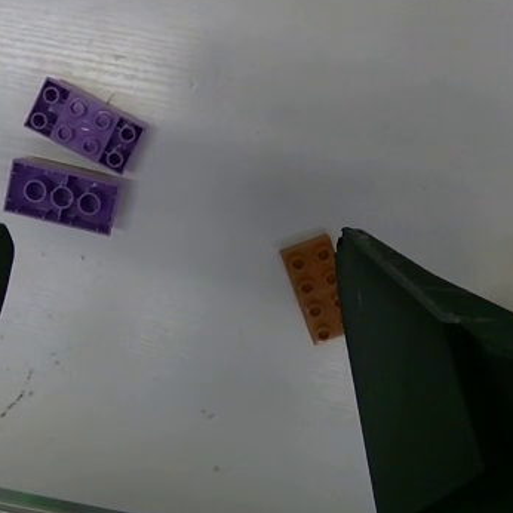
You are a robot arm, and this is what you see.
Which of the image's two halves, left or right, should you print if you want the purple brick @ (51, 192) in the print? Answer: left
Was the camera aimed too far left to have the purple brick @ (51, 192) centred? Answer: no
